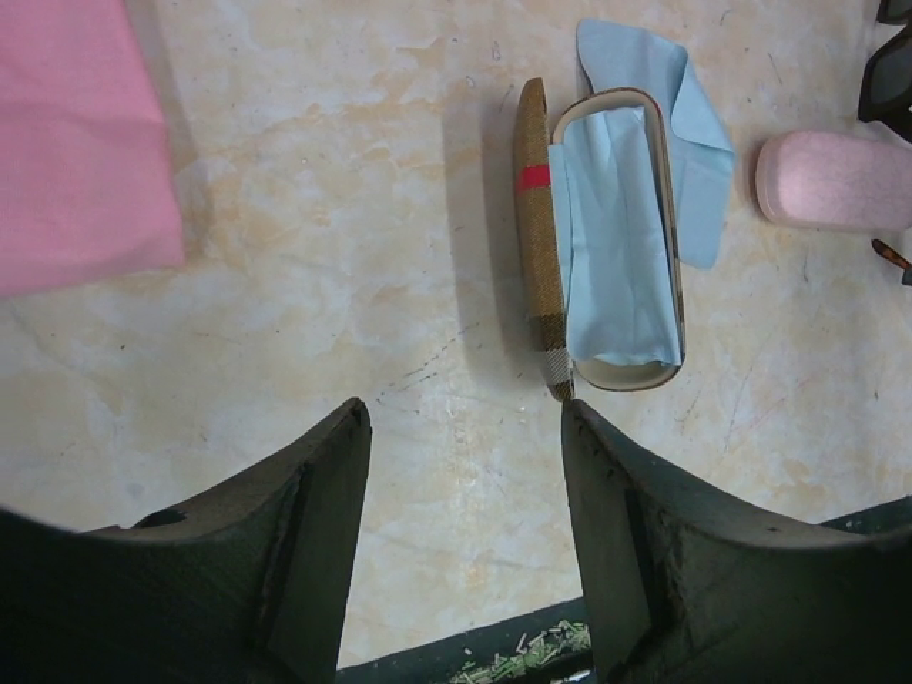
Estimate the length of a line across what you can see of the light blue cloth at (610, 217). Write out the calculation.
Actual size ≈ 13.2 cm
Endpoints: (600, 112), (625, 363)
Size in the image = √((625 - 600)² + (363 - 112)²) = 252 px
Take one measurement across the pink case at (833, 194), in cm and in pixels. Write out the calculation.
Actual size ≈ 6.1 cm
Endpoints: (832, 228), (837, 134)
Size in the image = √((837 - 832)² + (228 - 134)²) = 94 px
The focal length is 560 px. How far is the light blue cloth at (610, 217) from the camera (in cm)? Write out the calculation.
Depth = focal length · actual size / size in the image = 560 · 13.2 / 252 = 29.3 cm
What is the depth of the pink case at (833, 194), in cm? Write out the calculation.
Depth = focal length · actual size / size in the image = 560 · 6.1 / 94 = 36.3 cm
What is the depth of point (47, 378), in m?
0.221
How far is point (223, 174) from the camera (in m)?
0.249
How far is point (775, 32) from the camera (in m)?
0.396
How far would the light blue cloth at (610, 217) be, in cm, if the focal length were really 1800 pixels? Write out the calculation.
Depth = focal length · actual size / size in the image = 1800 · 13.2 / 252 = 94.3 cm
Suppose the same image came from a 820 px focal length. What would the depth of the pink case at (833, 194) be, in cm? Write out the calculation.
Depth = focal length · actual size / size in the image = 820 · 6.1 / 94 = 53.2 cm
